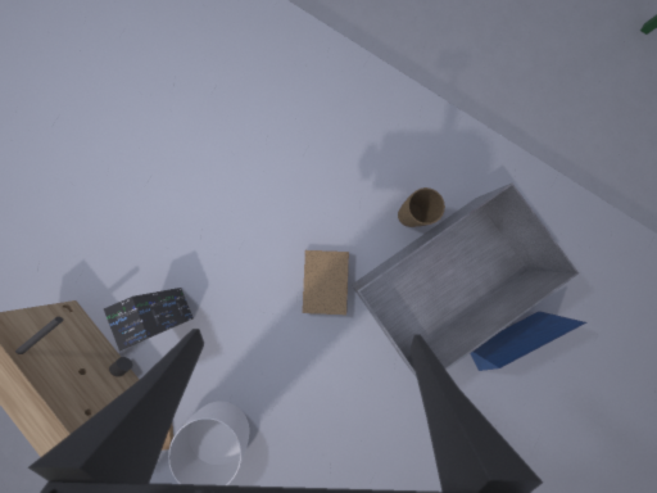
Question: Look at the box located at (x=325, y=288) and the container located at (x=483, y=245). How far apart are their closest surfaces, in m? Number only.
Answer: 0.007

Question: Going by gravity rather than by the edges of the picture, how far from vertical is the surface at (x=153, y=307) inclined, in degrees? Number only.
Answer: 0

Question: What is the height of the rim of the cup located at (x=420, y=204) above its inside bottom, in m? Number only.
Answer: 0.064

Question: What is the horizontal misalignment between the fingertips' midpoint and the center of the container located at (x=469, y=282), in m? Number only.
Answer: 0.201

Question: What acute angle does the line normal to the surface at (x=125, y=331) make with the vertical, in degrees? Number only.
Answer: 0

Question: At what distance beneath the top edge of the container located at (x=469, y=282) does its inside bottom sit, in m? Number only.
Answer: 0.080

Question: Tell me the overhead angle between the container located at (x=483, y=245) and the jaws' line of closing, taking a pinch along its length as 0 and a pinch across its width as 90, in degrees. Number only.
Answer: 36

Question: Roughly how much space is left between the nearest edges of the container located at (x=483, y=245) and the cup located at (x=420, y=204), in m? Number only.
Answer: 0.014

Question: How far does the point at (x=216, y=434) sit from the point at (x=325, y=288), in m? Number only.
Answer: 0.288

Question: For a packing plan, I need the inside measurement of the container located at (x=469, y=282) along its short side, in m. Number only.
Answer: 0.146

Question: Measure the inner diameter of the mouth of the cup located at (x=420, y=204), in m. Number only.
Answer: 0.048

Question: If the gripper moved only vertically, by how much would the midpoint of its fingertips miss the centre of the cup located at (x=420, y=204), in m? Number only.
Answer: 0.189

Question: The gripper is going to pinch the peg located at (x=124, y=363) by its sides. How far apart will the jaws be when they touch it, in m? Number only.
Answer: 0.024

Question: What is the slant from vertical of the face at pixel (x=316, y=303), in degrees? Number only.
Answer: 90

